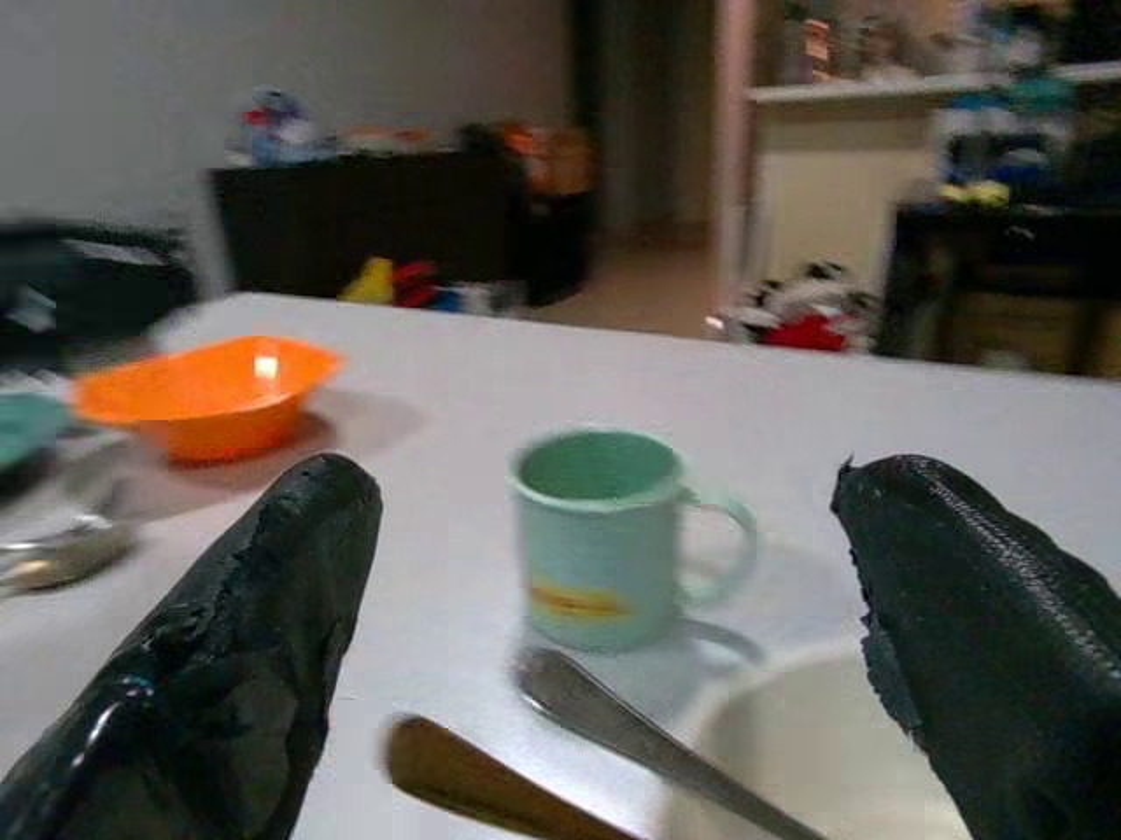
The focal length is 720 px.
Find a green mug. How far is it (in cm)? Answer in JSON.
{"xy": [605, 536], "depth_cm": 28.4}
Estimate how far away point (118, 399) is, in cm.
50.5
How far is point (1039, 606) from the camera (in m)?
0.065
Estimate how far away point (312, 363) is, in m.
0.546
